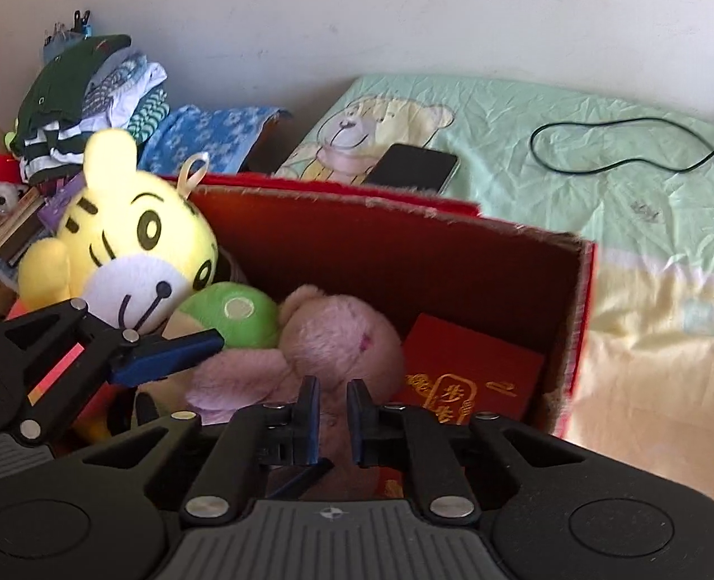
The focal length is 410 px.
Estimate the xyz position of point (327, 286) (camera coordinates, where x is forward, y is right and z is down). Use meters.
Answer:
(0.267, -0.019, -0.002)

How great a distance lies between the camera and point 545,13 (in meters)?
0.363

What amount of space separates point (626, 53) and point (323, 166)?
15.23 inches

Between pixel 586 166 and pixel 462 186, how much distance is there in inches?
5.17

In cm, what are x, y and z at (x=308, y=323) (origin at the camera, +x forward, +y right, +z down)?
(18.5, -2.1, 1.5)

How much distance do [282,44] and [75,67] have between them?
33.4 cm

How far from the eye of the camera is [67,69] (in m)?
0.471

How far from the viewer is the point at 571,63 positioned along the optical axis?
1.313 ft

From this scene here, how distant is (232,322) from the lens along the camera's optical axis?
19.8 cm

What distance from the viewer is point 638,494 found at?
0.171 feet

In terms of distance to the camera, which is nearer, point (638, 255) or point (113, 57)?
point (638, 255)

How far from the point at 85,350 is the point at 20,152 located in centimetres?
66.3

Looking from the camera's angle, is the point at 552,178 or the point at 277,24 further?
the point at 277,24

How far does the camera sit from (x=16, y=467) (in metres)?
0.085

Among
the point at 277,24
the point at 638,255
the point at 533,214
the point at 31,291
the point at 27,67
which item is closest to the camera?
the point at 31,291

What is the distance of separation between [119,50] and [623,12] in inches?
28.25

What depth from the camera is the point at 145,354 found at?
150 millimetres

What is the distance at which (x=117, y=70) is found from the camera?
0.515 m

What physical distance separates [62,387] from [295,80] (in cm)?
61.0

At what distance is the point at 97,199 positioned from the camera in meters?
0.182

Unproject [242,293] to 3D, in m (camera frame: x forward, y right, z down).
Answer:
(0.212, -0.059, 0.002)

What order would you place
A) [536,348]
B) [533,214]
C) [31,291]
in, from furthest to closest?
[533,214], [536,348], [31,291]
